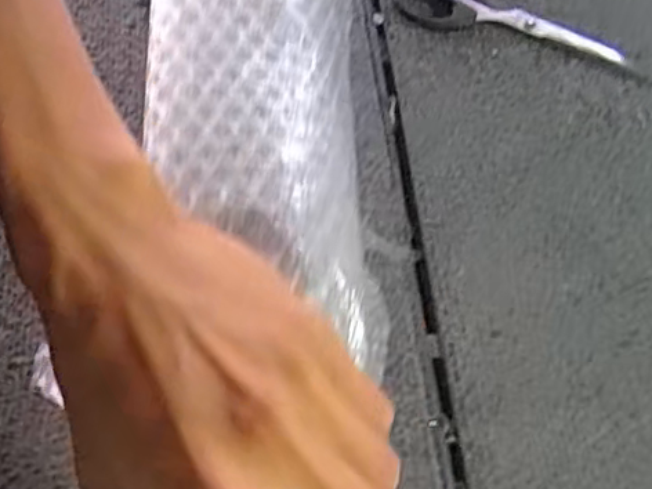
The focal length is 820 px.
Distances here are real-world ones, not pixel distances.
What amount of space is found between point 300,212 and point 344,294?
3.6cm

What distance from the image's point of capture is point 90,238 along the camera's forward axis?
0.855 feet

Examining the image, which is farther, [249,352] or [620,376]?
[620,376]

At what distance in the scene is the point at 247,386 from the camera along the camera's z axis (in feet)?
0.797

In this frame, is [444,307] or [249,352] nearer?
[249,352]

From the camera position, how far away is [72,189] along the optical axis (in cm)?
26.4

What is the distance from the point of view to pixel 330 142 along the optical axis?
33.9cm

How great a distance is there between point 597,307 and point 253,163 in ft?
0.707

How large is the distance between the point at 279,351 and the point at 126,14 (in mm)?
346

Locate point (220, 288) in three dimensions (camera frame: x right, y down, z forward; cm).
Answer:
(-3.4, 1.4, 26.2)

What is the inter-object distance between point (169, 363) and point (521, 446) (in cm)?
22.4

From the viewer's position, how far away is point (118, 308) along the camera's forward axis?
0.252m

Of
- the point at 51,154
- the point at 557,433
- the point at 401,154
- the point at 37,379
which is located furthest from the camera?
the point at 401,154

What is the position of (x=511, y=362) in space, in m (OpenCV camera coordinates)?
(0.093, 0.059, 0.425)

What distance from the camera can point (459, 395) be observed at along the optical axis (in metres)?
0.420

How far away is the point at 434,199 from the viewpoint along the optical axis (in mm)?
466

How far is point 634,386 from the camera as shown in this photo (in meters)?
0.422

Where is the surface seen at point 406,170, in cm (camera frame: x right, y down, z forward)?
(4.6, -4.3, 47.5)

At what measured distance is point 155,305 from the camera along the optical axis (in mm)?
253

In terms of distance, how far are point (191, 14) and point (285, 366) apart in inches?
6.90

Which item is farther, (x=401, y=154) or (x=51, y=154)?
(x=401, y=154)

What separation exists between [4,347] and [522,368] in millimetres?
269

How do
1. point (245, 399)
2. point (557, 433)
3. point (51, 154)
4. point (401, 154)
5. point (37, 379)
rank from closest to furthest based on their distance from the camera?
point (245, 399) < point (51, 154) < point (37, 379) < point (557, 433) < point (401, 154)
